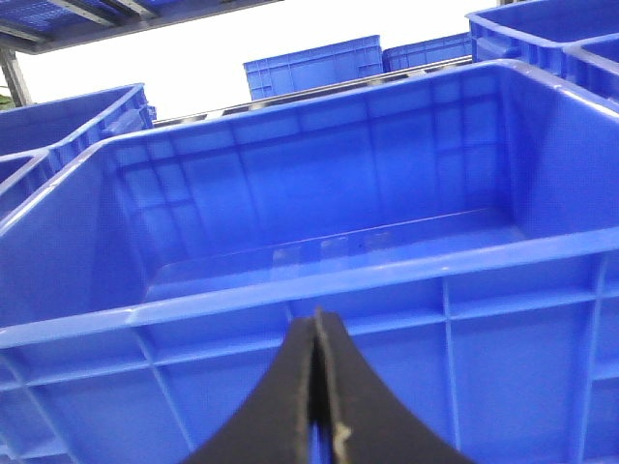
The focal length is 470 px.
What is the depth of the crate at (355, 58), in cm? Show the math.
Actual size ≈ 38.0 cm
Edges: (248, 82), (380, 53)
Apparent size = √((380 − 248)² + (82 − 53)²) = 135 px
Depth = focal length × actual size ÷ apparent size = 470 × 38.0 ÷ 135 = 132.3 cm
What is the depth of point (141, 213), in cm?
51.2
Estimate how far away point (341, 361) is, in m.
0.090
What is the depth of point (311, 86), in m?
1.354
